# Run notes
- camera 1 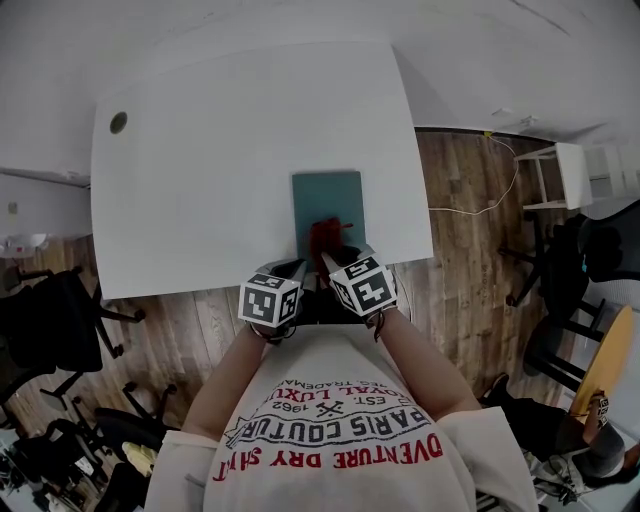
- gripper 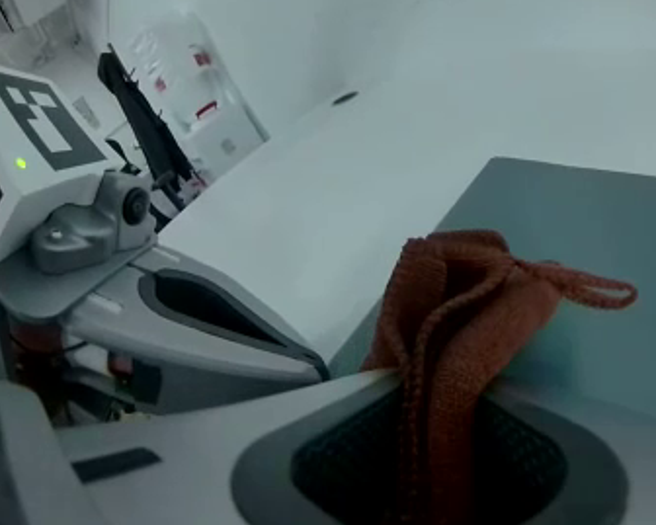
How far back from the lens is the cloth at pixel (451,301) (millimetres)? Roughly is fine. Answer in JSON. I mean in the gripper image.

{"answer_mm": 92}

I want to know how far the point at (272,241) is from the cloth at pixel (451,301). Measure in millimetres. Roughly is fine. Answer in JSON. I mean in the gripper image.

{"answer_mm": 252}

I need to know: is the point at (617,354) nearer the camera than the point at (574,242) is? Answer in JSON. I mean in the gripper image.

{"answer": true}

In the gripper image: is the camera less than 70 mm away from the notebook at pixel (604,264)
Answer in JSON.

{"answer": false}

